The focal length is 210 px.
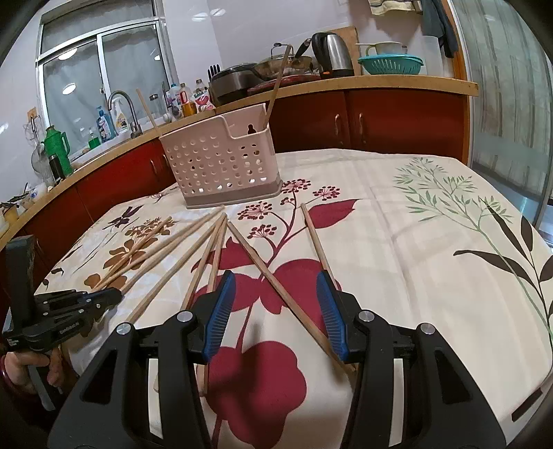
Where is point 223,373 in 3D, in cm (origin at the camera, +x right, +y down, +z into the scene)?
(-3.9, 11.0, 12.4)

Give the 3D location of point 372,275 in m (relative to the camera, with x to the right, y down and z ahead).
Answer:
(0.084, 0.046, 0.171)

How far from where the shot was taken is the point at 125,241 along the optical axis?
1.091 ft

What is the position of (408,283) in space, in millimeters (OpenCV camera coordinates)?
(112, 52, 151)

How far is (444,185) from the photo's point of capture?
0.260 metres

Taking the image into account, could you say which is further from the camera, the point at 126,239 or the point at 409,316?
the point at 126,239

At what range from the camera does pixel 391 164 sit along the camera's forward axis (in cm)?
35.8

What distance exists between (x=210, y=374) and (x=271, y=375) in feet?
0.152

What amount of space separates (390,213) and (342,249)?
0.088 meters

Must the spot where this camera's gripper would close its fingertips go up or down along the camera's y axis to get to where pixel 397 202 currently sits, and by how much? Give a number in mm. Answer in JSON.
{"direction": "up", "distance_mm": 63}

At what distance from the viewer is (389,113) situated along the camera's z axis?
19.74 inches

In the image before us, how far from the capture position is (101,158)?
620mm

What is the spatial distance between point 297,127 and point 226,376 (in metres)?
0.779

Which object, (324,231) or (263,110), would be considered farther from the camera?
(263,110)

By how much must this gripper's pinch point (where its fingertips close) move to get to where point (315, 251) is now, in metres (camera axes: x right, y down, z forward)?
(0.038, -0.007, 0.086)

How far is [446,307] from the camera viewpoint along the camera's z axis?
11.9cm

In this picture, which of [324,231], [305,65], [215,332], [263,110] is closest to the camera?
[215,332]

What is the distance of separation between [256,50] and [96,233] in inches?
60.37

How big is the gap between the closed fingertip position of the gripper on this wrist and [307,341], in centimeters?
5.4

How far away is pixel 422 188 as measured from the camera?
0.266m

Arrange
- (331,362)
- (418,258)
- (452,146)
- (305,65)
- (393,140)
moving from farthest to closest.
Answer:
(305,65), (393,140), (452,146), (418,258), (331,362)

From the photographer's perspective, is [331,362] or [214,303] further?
[331,362]

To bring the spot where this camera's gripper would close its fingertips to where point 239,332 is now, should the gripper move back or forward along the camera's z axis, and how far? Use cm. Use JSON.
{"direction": "forward", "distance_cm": 2.4}

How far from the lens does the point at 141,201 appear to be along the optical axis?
1.653 feet

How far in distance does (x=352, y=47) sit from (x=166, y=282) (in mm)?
1252

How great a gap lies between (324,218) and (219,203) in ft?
0.603

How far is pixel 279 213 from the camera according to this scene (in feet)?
0.958
